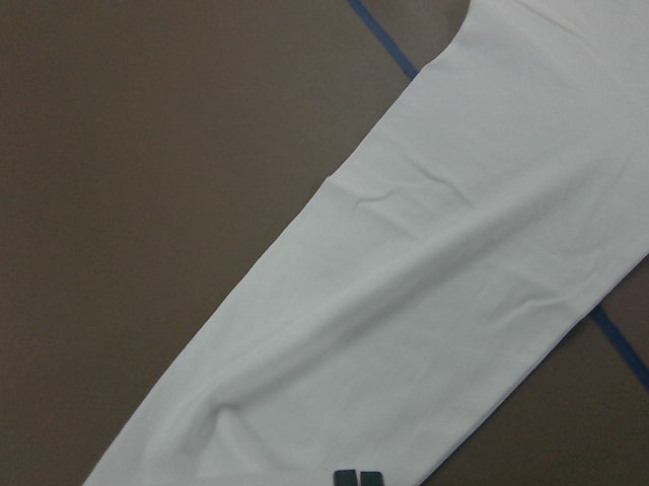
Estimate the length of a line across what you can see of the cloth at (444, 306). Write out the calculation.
True span ~ 16.5 cm
Edge pixels: (312, 197), (526, 374)
Apparent span = sqrt((526 - 312)**2 + (374 - 197)**2) = 278 px
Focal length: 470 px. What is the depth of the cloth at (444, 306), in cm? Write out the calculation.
Distance = focal length * true span / apparent span = 470 * 16.5 / 278 = 27.9 cm
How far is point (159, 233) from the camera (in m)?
0.291
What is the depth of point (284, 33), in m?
0.379
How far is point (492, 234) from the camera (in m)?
0.302
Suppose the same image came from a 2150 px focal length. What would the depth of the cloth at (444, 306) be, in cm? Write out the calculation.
Distance = focal length * true span / apparent span = 2150 * 16.5 / 278 = 127.6 cm
